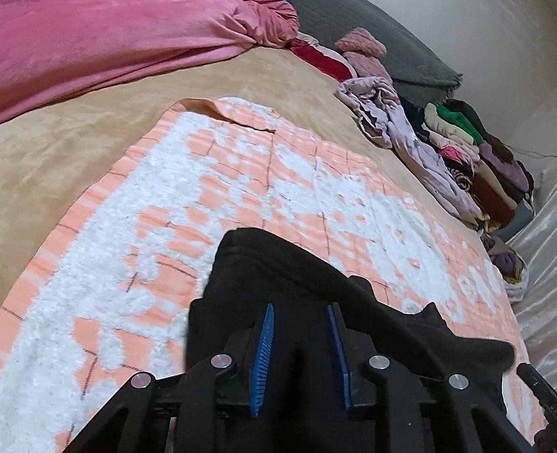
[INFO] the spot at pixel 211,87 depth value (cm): 44.3
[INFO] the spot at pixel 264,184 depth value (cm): 30.0
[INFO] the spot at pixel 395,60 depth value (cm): 144.6
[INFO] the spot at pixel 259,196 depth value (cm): 28.0
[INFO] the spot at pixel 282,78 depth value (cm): 71.2
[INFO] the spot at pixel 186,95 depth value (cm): 38.0
